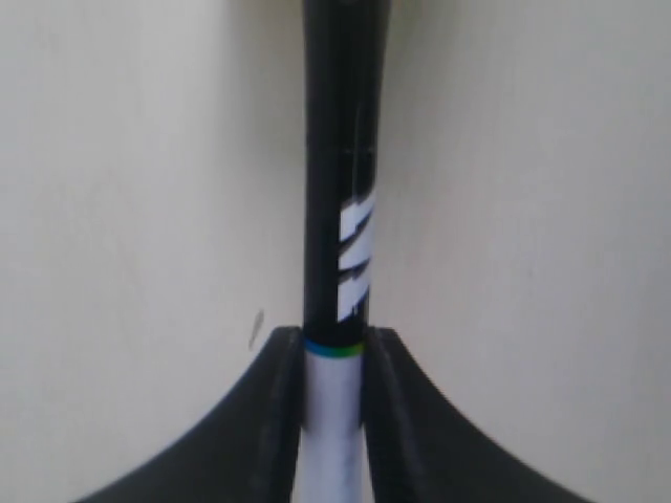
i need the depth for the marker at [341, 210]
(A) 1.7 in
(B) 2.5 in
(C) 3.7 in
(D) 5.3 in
C
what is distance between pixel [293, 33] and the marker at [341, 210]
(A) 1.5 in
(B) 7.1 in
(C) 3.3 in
C
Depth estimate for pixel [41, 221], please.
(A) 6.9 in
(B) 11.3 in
A
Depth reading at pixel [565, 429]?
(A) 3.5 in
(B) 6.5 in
B
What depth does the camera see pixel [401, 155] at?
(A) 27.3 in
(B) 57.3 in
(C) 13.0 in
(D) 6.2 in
D
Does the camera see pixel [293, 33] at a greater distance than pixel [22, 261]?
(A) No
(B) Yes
A
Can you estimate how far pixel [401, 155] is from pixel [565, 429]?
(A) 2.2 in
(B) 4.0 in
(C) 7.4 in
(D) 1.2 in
B
